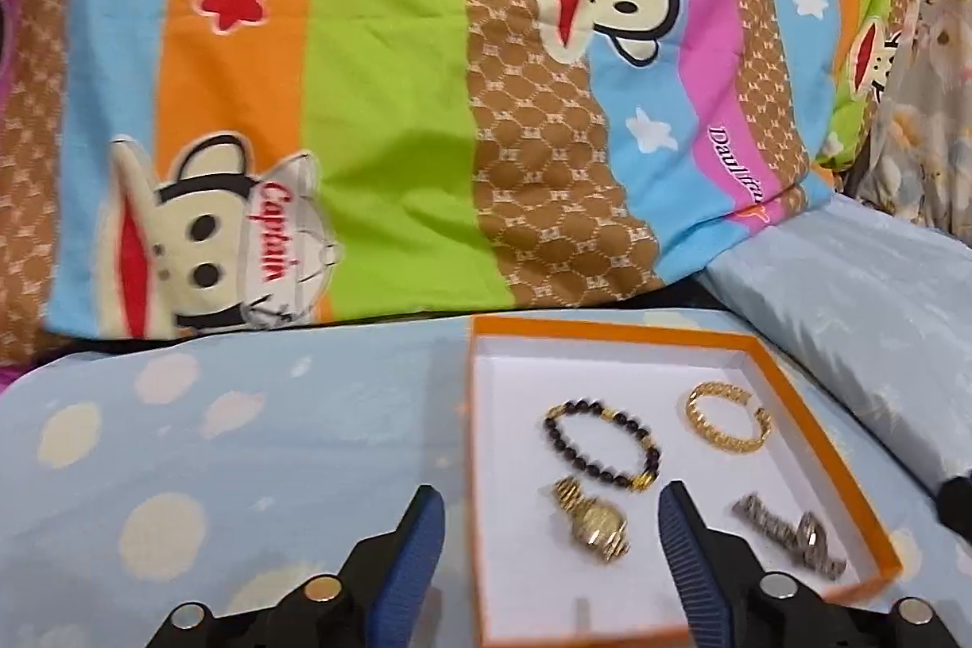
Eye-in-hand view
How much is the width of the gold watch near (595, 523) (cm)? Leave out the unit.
2.4

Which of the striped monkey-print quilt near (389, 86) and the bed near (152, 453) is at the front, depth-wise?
bed

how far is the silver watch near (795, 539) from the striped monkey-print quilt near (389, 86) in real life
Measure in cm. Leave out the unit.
43.3

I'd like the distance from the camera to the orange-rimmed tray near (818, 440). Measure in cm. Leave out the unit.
26.4

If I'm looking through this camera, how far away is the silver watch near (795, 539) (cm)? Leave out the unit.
21.9

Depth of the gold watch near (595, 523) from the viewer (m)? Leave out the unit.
0.213

